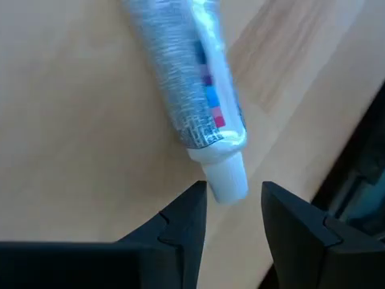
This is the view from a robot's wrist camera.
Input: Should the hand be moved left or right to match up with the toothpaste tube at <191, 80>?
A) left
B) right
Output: A
